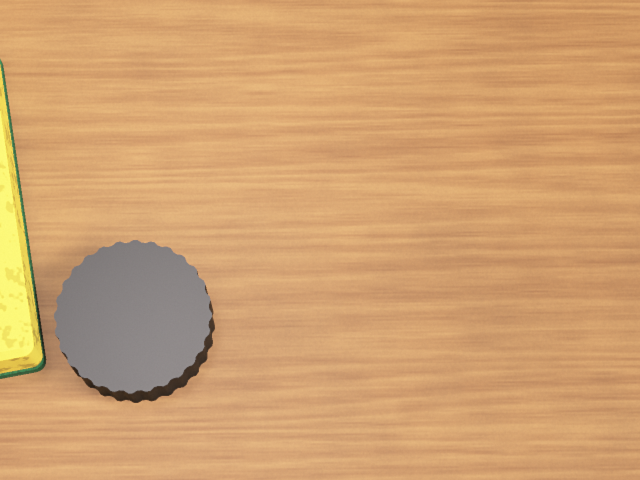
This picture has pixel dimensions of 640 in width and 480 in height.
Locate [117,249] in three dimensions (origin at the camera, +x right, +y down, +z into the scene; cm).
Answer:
(-6.1, 0.3, 46.2)

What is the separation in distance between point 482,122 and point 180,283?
11.1cm

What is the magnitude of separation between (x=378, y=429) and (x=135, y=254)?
9.0 centimetres

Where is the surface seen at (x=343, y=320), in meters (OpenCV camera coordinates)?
(0.007, 0.025, 0.471)

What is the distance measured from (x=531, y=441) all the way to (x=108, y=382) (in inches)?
5.01

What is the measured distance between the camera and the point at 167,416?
0.462m

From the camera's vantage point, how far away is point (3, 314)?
1.461ft

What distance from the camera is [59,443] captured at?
460mm

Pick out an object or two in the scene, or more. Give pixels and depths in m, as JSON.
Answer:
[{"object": "cap", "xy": [135, 321], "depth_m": 0.455}]

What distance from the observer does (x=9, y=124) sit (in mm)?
484

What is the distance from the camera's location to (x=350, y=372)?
1.530 ft

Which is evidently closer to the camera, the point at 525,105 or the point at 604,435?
the point at 604,435

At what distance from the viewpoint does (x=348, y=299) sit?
18.62 inches

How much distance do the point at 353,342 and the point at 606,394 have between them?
0.256 feet

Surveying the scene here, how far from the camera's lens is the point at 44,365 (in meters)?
0.465

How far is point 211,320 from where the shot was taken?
45.8 centimetres

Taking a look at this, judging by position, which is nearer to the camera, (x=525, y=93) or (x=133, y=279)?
(x=133, y=279)
